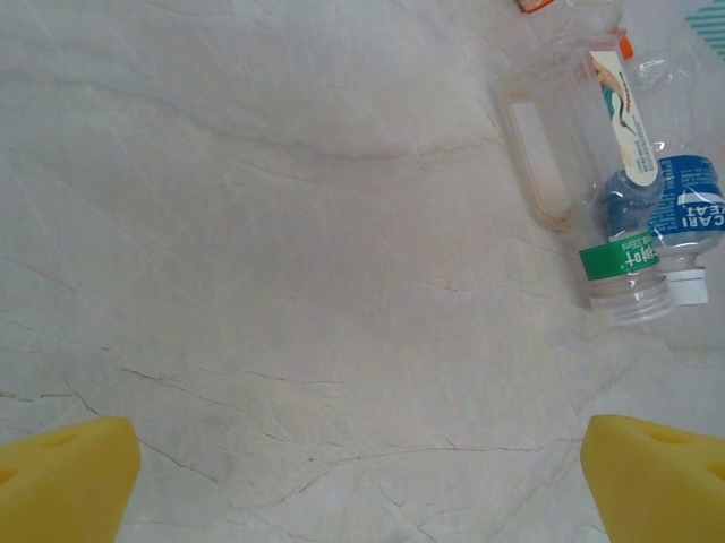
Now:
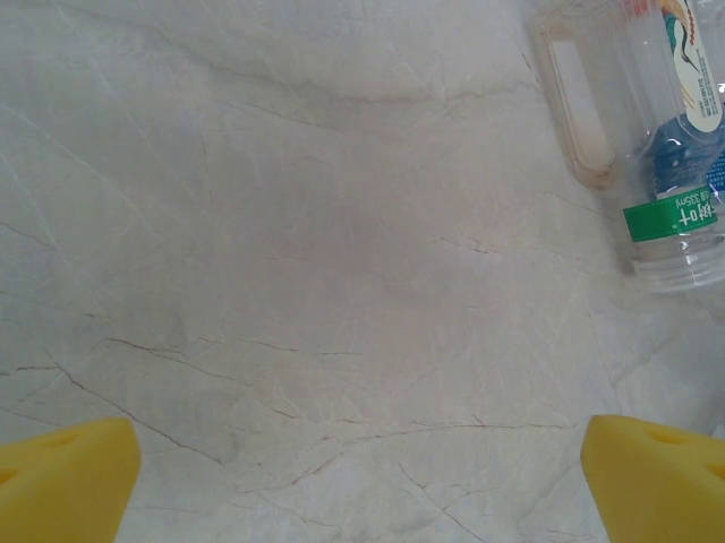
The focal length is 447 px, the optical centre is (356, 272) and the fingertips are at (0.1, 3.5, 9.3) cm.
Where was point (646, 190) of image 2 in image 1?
[600, 233]
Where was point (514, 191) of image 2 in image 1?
[482, 235]
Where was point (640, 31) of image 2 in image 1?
[584, 100]
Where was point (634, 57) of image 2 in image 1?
[580, 121]
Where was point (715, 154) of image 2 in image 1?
[653, 204]
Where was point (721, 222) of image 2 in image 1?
[663, 262]
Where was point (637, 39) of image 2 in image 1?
[581, 106]
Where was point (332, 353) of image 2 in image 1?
[317, 382]
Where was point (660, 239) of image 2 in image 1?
[612, 278]
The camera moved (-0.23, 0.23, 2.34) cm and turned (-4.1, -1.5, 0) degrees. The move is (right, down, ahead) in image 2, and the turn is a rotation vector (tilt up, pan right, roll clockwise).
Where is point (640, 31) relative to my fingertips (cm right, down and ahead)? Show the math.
Same point in image 1: (584, 100)
Lens distortion: small
With the camera's turn undone = (584, 100) rotated by (4.1, 1.5, 0) degrees = (606, 59)
Disparity in x = 606 - 640 = -34 px
Pixels from centre = 606 - 356 = 250 px
Depth = (focal length · move right - pixels from centre · move ahead) / disparity = (447 · (-0.23) - 250 · 2.34) / (-34) = (-102.81 - 585) / (-34) = -687.81 / (-34) = 20.2 cm
Right of the camera ≈ 13.1 cm
Down from the camera ≈ -11.1 cm
Offset = (right, down, depth) - fingertips = (13.1, -11.1, 20.2) - (0.1, 3.5, 9.3) = (13.0, -14.6, 10.9) cm
Between the fingers? no
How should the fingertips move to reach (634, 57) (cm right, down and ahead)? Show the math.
Same point in image 1: (580, 121)
Lens distortion: small
With the camera's turn undone = (580, 121) rotated by (4.1, 1.5, 0) degrees = (601, 82)
Disparity in x = 601 - 634 = -33 px
Pixels from centre = 601 - 356 = 245 px
Depth = (focal length · move right - pixels from centre · move ahead) / disparity = (447 · (-0.23) - 245 · 2.34) / (-33) = (-102.81 - 573.3) / (-33) = -676.11 / (-33) = 20.5 cm
Right of the camera ≈ 13.0 cm
Down from the camera ≈ -10.1 cm
Offset = (right, down, depth) - fingertips = (13.0, -10.1, 20.5) - (0.1, 3.5, 9.3) = (12.9, -13.6, 11.2) cm
Between the fingers? no
